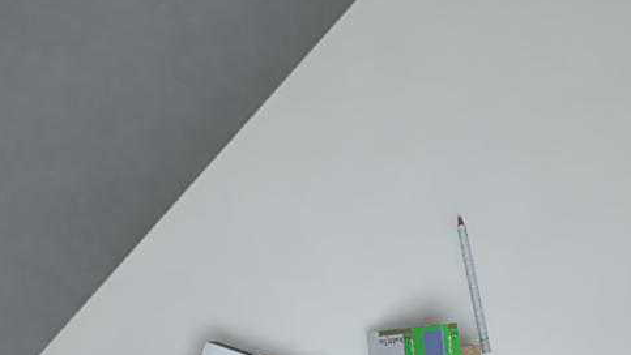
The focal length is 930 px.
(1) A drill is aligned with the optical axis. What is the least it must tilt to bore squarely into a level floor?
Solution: 11°
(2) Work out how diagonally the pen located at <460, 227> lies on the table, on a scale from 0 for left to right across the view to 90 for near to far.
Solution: 80°
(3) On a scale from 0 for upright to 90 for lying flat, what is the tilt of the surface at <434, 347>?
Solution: 41°
